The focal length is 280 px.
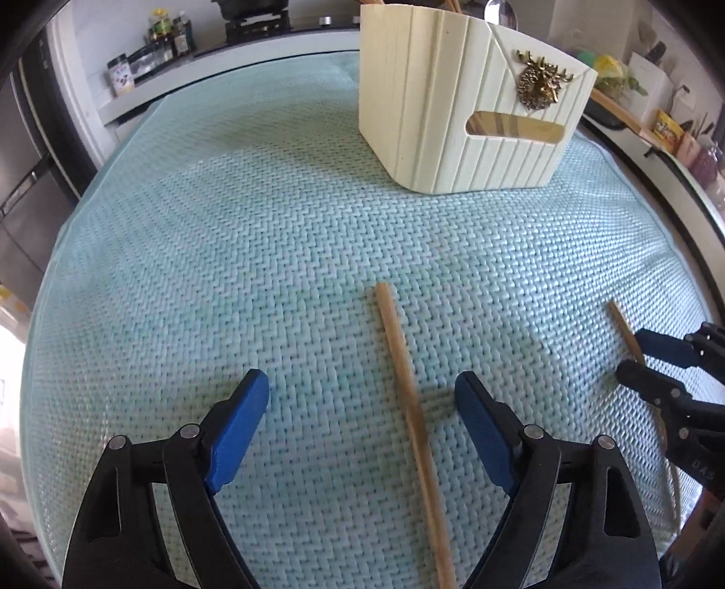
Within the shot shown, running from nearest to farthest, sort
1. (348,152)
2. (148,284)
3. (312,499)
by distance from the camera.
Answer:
(312,499) → (148,284) → (348,152)

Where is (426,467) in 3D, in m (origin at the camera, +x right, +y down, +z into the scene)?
(0.027, 0.068, 0.097)

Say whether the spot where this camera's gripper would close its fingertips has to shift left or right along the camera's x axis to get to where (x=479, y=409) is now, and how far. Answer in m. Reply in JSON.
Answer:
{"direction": "right", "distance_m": 0.042}

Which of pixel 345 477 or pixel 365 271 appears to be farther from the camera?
pixel 365 271

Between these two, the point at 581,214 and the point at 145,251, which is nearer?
the point at 145,251

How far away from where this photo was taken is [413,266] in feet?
0.492

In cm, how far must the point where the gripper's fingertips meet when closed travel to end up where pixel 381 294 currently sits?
4.0

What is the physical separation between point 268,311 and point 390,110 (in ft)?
0.472

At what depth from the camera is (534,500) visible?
0.042 m

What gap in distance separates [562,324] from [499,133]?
0.408 ft

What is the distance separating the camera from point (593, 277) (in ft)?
0.494

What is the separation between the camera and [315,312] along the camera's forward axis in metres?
0.136

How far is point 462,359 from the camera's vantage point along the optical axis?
0.123 meters

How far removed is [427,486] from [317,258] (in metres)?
0.124

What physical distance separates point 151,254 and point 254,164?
0.358 feet

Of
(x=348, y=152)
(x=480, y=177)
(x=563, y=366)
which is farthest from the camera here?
(x=348, y=152)

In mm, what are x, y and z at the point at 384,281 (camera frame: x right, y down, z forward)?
(13, -10, 144)

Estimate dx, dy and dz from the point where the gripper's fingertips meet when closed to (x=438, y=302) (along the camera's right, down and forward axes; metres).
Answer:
(0.040, -0.034, 0.007)

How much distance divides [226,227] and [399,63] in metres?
0.148

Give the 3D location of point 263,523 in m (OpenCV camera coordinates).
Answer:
(-0.041, 0.095, 0.085)

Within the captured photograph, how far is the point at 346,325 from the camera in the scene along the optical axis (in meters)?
0.132

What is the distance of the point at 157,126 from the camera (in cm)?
28.0

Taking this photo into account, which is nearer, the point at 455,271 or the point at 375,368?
the point at 375,368

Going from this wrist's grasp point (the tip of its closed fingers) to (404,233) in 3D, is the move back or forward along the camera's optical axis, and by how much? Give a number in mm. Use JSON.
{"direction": "forward", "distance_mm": 31}

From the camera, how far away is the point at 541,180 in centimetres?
18.5

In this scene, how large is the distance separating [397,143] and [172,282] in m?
0.166

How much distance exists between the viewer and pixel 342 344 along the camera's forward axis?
12.7cm
